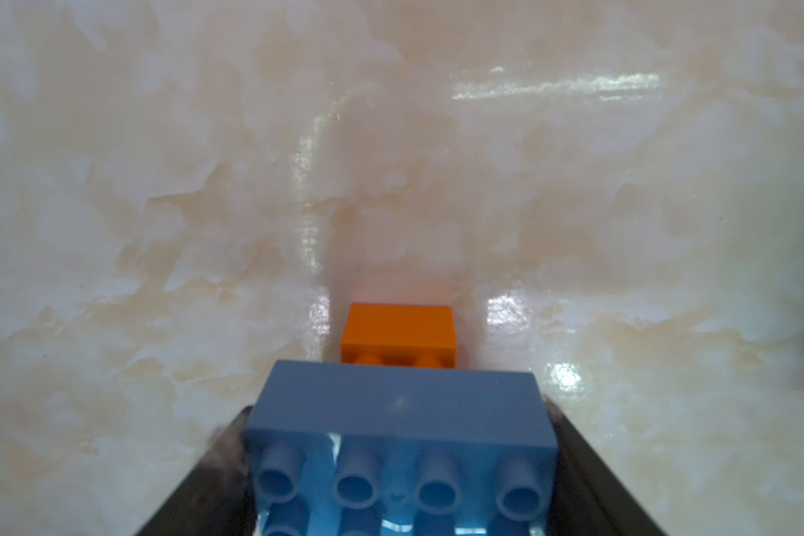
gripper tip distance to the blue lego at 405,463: 0.022 meters.
